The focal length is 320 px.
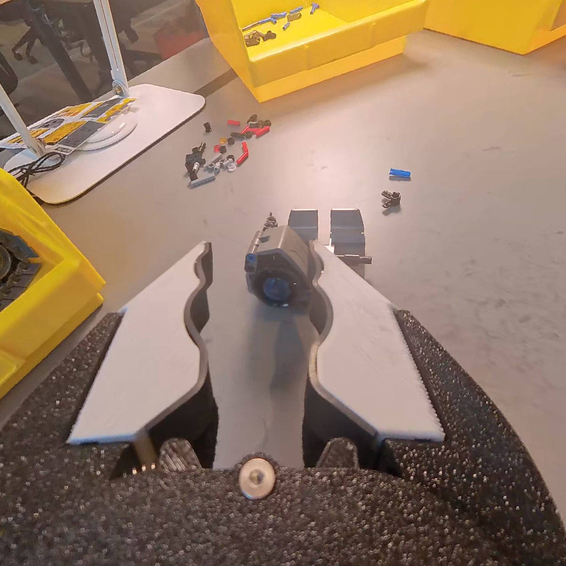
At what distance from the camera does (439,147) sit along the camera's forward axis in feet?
0.907

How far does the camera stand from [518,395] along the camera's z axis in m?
0.161

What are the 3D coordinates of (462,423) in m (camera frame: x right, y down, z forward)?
(0.036, 0.029, 0.067)

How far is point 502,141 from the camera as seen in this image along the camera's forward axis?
27.0 centimetres

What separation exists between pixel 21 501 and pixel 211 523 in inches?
1.29

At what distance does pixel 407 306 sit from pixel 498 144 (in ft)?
0.587

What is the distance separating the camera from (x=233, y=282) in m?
0.224

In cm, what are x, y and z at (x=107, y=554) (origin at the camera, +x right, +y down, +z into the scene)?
(-2.4, 3.7, 4.3)

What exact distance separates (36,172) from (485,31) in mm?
520

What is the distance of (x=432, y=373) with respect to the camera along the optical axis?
78 mm

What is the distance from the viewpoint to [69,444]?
5.9 centimetres

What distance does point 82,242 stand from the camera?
0.271 metres

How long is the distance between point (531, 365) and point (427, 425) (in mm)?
140

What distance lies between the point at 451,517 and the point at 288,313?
15.6cm

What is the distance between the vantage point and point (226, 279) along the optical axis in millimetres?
226

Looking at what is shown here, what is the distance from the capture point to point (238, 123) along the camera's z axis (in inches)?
13.57

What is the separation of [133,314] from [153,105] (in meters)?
0.415

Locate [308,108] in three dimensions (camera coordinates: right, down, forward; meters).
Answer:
(0.026, -0.192, 0.347)
